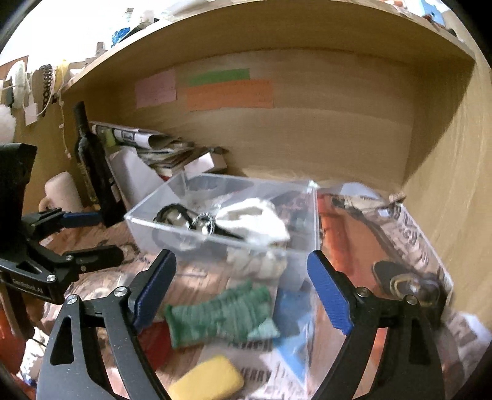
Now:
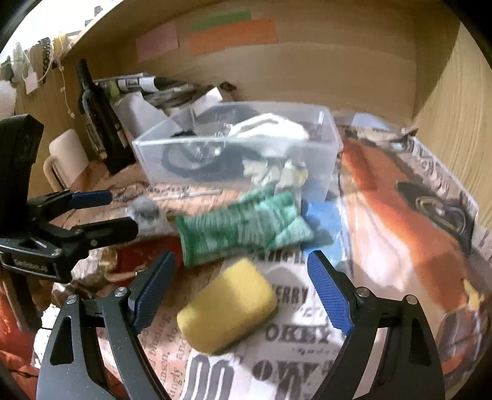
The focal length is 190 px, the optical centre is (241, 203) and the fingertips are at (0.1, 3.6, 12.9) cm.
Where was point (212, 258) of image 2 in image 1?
[195, 343]
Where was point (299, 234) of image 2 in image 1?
[268, 333]
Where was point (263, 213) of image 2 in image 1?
[239, 311]
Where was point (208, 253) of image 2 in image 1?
[192, 339]
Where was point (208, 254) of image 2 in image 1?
[191, 341]
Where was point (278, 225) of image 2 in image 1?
[251, 324]
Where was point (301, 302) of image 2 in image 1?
[264, 381]
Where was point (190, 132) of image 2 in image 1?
[180, 205]
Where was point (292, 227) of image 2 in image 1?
[262, 327]
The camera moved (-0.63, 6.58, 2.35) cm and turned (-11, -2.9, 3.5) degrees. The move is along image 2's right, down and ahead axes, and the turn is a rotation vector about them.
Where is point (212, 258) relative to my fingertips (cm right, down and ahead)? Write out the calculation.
Match in image 1: (195, 343)
Lens distortion: too large to triangulate
Depth by eye ≈ 15.1 cm
Right of the camera ≈ -2.4 cm
Down from the camera ≈ 4.5 cm
Offset = (right, down, depth) - fingertips = (-2.4, 4.5, 15.1) - (0.1, 3.6, 12.9) = (-2.5, 0.9, 2.2) cm
Between the fingers? no
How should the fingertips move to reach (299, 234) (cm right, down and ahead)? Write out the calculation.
Match in image 1: (268, 333)
Lens distortion: too large to triangulate
Depth by eye ≈ 14.1 cm
Right of the camera ≈ 4.5 cm
Down from the camera ≈ 2.4 cm
Offset = (right, down, depth) - fingertips = (4.5, 2.4, 14.1) - (0.1, 3.6, 12.9) = (4.4, -1.2, 1.2) cm
Between the fingers? maybe
